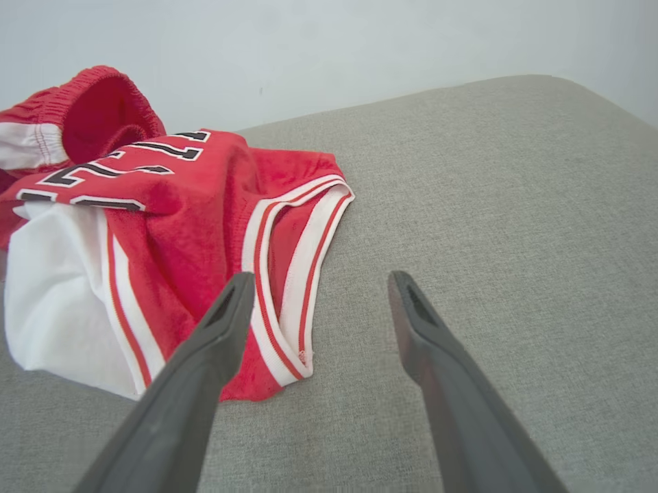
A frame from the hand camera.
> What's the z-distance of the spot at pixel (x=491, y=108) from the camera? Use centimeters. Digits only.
36.6
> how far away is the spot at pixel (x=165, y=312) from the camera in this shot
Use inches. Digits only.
6.6
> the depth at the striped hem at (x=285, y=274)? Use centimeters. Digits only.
22.5
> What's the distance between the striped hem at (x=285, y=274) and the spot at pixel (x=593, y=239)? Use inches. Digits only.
8.2
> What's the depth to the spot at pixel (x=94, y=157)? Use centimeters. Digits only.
22.2
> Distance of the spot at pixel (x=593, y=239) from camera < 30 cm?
Yes
